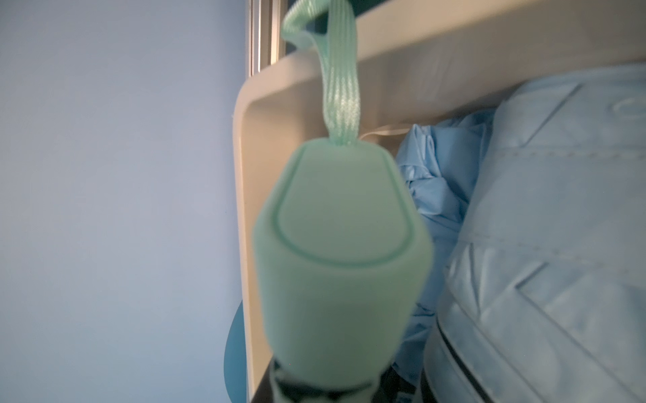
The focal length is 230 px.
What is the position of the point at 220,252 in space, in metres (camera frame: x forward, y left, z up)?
(0.279, 0.121, -0.042)

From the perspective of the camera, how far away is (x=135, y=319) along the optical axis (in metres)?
0.242

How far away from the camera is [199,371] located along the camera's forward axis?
1.037 feet

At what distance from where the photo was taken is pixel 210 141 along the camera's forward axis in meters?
0.232

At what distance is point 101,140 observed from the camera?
18.2cm

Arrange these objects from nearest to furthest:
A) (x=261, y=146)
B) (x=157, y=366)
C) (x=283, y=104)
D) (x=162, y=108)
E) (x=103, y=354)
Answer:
(x=283, y=104) < (x=261, y=146) < (x=162, y=108) < (x=103, y=354) < (x=157, y=366)

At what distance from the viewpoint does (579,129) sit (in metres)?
0.061

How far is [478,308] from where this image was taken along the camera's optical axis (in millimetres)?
69

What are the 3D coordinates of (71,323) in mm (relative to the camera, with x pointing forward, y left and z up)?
(208, 229, -92)

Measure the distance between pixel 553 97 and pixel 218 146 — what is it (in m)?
0.248

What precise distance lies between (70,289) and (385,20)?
0.298 metres

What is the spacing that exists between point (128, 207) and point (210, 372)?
25.0 cm

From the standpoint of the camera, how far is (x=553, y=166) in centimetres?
6.3

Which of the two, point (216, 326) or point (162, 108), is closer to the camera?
point (162, 108)

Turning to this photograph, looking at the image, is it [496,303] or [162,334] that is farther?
[162,334]

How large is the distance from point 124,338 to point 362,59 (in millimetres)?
326

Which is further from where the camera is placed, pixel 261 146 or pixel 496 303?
pixel 261 146

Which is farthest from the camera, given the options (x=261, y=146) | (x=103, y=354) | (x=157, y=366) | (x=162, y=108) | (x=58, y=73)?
(x=157, y=366)

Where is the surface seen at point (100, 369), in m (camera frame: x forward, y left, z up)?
(0.236, 0.229, -0.150)

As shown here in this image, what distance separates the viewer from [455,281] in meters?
0.078

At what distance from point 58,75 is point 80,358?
0.780 feet

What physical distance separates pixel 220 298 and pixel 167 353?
0.082 m

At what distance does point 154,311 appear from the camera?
0.253 m
